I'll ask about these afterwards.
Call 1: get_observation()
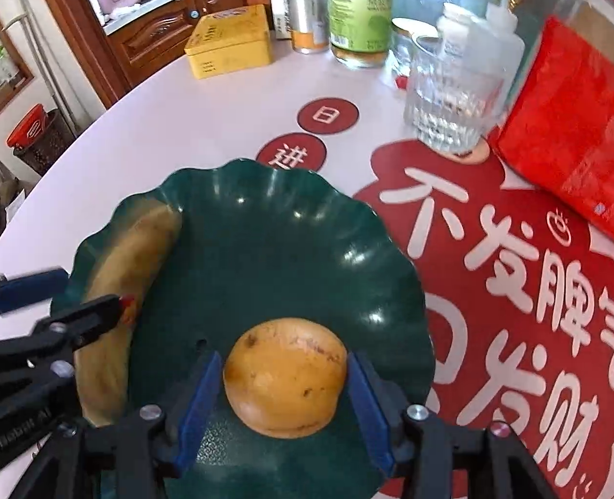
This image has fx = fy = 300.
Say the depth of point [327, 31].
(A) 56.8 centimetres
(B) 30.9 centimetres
(B)
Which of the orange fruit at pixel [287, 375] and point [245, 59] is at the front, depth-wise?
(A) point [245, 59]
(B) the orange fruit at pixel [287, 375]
(B)
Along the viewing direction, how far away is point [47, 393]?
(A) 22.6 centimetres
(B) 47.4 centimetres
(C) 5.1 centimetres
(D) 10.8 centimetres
(C)
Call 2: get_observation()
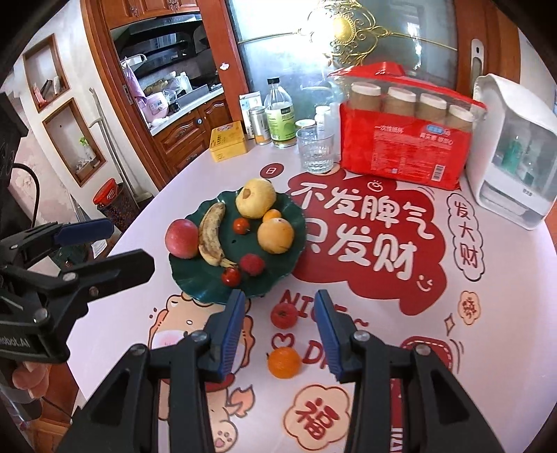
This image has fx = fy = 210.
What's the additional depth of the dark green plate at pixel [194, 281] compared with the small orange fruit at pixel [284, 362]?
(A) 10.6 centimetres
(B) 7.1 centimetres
(A)
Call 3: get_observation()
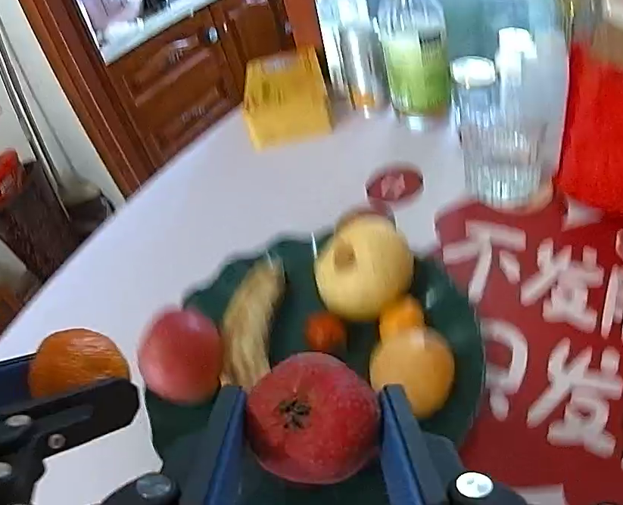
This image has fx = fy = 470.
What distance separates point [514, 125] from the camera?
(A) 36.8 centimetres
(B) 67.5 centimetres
(A)
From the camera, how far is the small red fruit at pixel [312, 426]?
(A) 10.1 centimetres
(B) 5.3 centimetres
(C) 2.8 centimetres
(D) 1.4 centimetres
(A)
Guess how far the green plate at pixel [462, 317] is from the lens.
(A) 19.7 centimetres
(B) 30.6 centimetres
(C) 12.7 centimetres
(B)
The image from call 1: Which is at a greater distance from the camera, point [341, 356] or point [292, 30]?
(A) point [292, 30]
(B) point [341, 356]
(A)
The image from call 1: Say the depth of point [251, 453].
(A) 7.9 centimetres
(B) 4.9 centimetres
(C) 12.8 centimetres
(C)
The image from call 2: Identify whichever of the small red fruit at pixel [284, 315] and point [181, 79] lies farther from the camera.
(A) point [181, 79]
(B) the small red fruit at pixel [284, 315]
(A)
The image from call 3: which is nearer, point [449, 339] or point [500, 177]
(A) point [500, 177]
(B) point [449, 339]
(B)
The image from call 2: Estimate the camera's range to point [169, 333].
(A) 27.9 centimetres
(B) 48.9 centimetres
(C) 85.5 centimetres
(A)
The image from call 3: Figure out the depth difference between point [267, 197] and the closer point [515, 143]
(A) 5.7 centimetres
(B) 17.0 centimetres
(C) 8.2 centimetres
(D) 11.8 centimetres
(D)
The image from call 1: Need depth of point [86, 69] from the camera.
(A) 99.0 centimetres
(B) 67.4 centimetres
(B)
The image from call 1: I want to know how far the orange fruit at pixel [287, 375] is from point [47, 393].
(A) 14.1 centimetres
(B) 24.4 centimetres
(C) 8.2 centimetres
(C)
